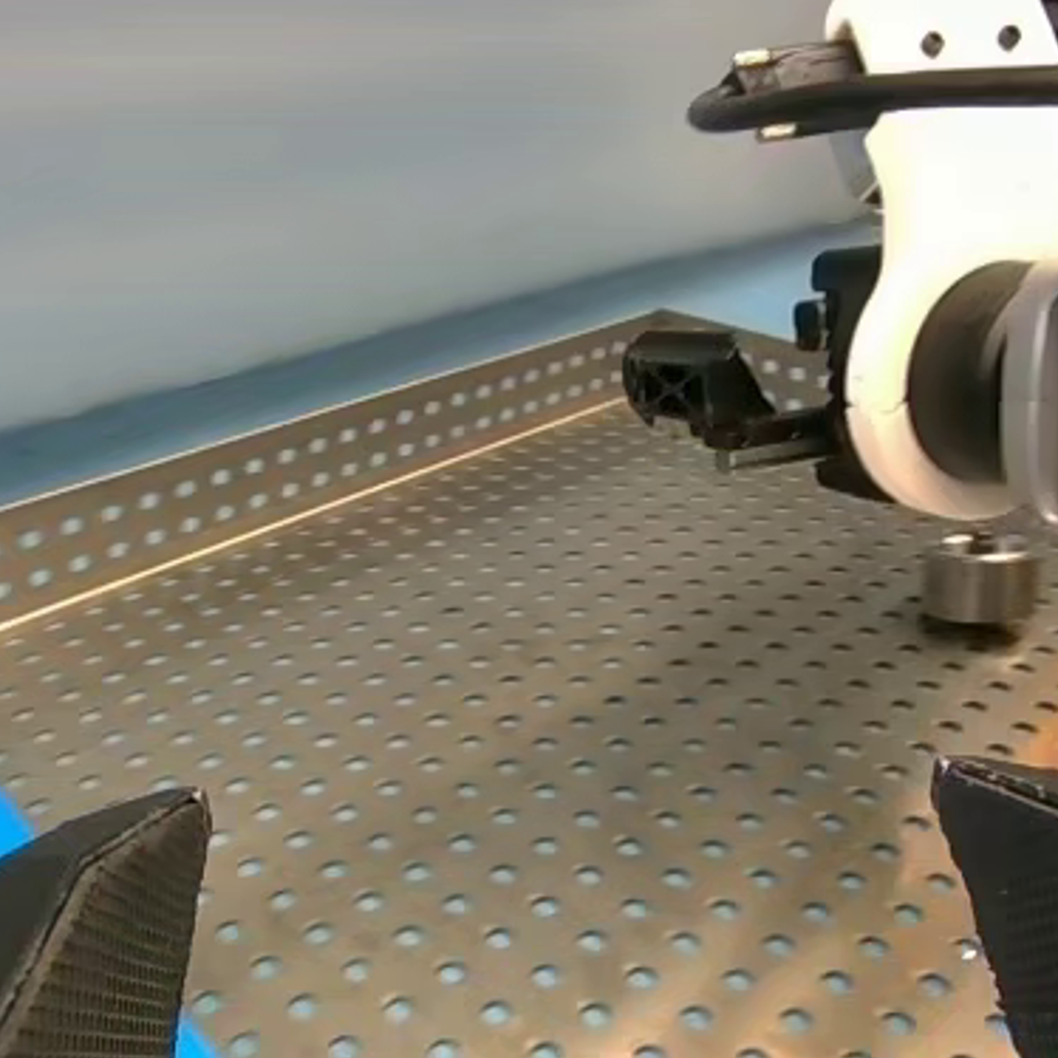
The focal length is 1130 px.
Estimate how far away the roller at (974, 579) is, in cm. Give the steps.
Physical size ≈ 3.4 cm
Edge pixels: (926, 579), (1039, 579)
Size in the image = 1039 - 926 = 113 px
Depth = focal length × physical size / size in the image = 1130 × 3.4 / 113 = 34.0 cm
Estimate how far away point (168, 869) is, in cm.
9.5
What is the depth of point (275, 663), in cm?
36.1
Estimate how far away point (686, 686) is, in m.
0.341
